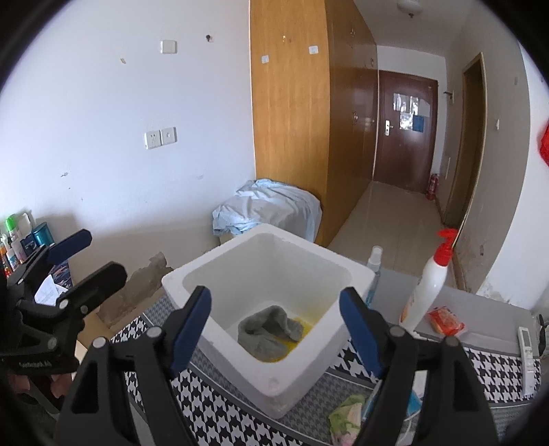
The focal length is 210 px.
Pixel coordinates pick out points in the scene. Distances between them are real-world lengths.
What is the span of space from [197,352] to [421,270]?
5.831 feet

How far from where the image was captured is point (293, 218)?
122.6 cm

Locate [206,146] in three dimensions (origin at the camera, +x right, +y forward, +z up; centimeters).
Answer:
(-41.2, 113.9, 52.4)

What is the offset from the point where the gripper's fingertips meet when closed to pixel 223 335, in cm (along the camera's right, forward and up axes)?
(-4.4, 2.6, -4.7)

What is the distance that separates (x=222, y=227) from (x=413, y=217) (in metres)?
2.286

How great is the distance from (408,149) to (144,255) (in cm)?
373.4

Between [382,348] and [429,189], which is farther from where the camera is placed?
[429,189]

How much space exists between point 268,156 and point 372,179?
261.3cm

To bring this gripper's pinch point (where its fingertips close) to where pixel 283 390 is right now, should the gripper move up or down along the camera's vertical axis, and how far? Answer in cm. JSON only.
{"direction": "down", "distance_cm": 7.2}

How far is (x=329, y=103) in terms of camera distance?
1.054m

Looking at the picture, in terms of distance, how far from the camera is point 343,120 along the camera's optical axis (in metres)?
1.330

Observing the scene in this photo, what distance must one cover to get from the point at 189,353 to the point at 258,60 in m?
1.634

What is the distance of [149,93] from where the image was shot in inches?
28.01

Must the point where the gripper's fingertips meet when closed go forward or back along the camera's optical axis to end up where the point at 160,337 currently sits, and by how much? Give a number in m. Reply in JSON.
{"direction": "back", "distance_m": 0.063}

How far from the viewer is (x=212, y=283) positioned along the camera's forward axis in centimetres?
25.1

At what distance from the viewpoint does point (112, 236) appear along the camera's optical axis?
800mm

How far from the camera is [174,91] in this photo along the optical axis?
82.1 centimetres

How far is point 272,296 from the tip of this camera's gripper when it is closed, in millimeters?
224

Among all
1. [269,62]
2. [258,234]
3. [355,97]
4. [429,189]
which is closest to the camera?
[258,234]

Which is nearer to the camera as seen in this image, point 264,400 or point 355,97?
point 264,400

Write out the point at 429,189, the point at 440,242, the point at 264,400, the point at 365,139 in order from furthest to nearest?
the point at 429,189 → the point at 365,139 → the point at 440,242 → the point at 264,400

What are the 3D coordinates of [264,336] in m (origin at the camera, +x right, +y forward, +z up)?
(-0.015, 0.262, -0.141)

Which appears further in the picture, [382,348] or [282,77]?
[282,77]

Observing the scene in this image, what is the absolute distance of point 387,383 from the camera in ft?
0.153

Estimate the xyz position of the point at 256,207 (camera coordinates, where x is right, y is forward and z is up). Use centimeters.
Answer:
(-11.6, 129.6, 16.2)

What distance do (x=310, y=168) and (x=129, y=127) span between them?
1115 millimetres

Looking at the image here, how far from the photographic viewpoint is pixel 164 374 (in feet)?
0.173
